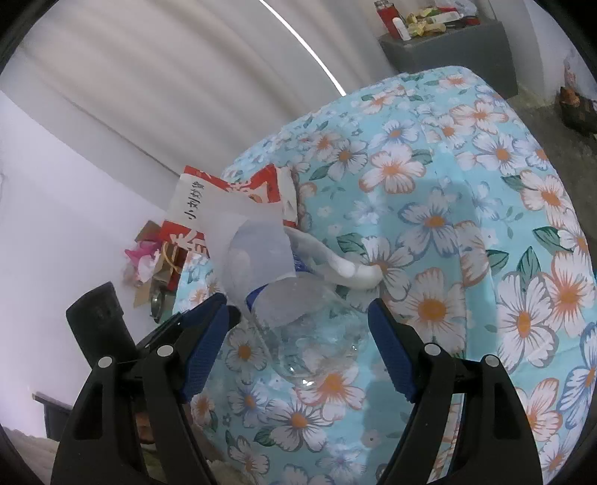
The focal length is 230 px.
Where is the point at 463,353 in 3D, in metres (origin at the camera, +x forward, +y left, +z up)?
(0.113, -0.115, -0.072)

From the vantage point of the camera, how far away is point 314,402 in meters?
0.163

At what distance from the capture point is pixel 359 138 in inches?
10.94

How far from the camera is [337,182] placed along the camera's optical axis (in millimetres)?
266

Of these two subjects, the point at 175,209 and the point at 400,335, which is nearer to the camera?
the point at 400,335

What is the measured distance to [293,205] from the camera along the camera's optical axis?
0.275m

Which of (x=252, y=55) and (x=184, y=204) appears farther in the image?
(x=252, y=55)

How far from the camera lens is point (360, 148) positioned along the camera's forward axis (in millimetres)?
267

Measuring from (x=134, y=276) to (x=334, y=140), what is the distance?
157.1cm

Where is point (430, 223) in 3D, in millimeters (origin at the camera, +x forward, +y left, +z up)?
(172, -115, 21)

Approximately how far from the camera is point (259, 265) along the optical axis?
175mm

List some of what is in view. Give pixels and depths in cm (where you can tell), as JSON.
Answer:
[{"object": "paper", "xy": [258, 253], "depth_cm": 18.2}, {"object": "clear bottle", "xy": [310, 328]}]

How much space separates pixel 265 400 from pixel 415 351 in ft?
0.593

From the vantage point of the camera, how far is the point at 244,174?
18.08 inches

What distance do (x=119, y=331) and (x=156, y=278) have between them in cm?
118.1

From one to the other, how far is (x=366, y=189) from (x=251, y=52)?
3.184 ft

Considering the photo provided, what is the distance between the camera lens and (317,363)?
6.36 inches

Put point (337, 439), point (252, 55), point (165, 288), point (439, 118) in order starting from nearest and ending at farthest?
point (337, 439)
point (439, 118)
point (252, 55)
point (165, 288)
